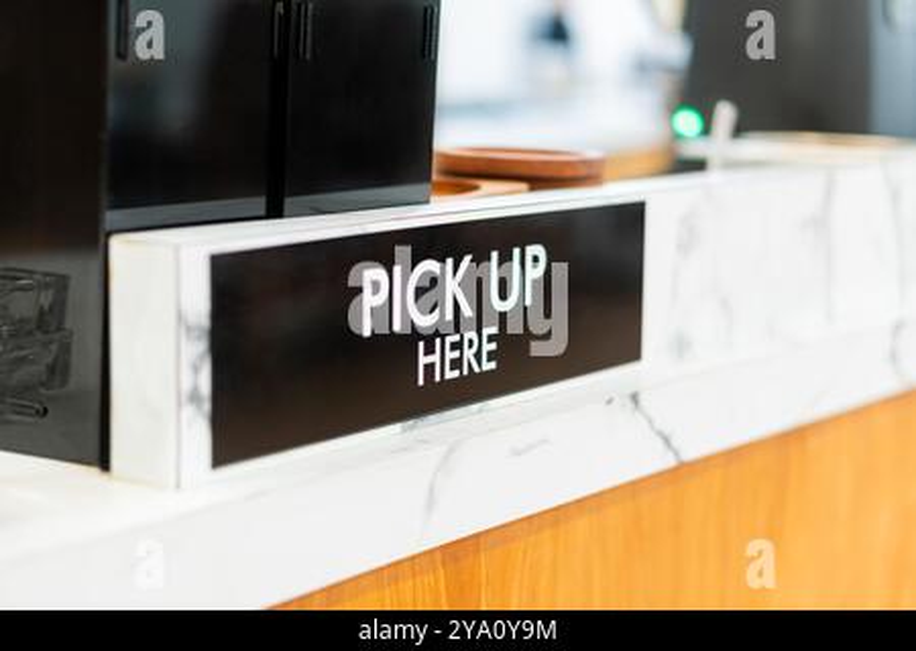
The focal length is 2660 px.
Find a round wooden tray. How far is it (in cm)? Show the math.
Pixel: (522, 163)
Edges: (436, 161), (603, 167)
Apparent size = √((603 - 436)² + (167 - 161)²) = 167 px
True size ≈ 19.0 cm
Depth = focal length × true size / apparent size = 2660 × 19.0 / 167 = 302.6 cm
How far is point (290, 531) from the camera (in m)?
2.489
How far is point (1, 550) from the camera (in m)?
2.296
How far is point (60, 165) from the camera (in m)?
2.486
